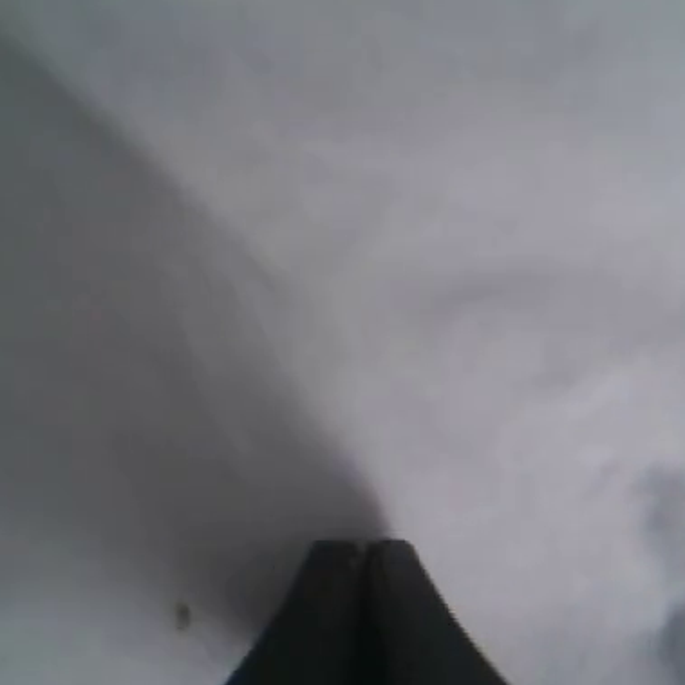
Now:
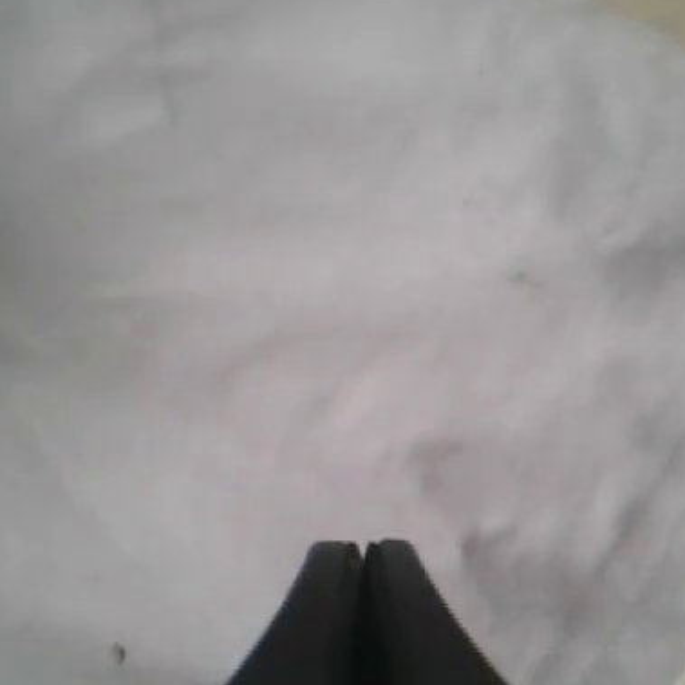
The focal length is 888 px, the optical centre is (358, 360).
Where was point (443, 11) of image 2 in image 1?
out of view
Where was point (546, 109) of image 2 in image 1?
out of view
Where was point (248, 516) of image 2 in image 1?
[465, 467]
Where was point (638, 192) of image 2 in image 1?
out of view
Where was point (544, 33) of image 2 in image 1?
out of view
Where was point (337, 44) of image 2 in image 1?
out of view
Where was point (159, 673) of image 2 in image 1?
hidden
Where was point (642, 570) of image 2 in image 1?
out of view
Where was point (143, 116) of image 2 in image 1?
out of view
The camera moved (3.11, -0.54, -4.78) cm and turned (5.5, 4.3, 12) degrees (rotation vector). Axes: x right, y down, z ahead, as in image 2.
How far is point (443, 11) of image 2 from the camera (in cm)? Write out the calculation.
Same point in image 1: out of view, so can't triangulate
Estimated depth ≈ 17.7 cm
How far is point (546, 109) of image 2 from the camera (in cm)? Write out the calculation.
Same point in image 1: out of view, so can't triangulate
Estimated depth ≈ 17.8 cm
